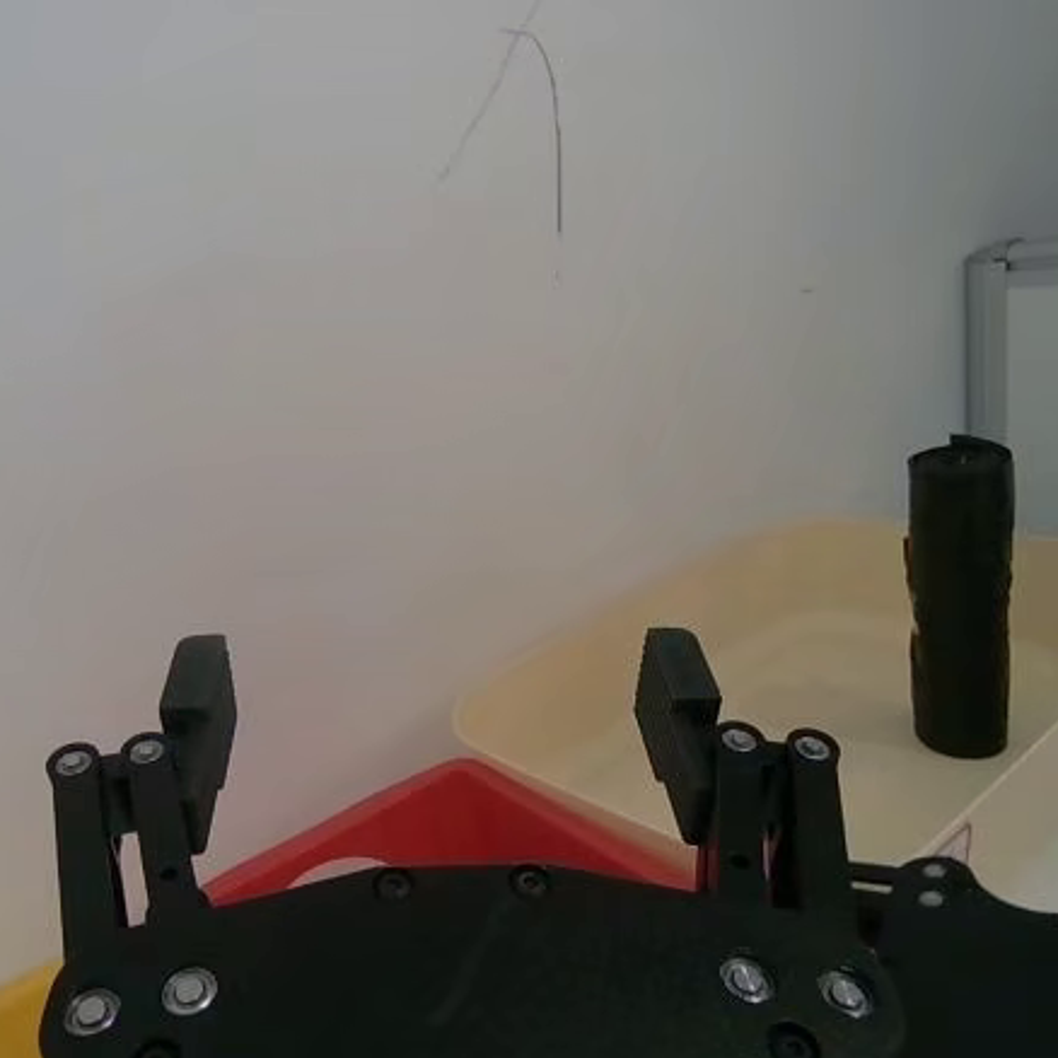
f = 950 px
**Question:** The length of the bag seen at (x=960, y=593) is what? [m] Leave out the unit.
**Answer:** 0.169

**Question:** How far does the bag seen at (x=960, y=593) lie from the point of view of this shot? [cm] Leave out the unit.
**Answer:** 46.9

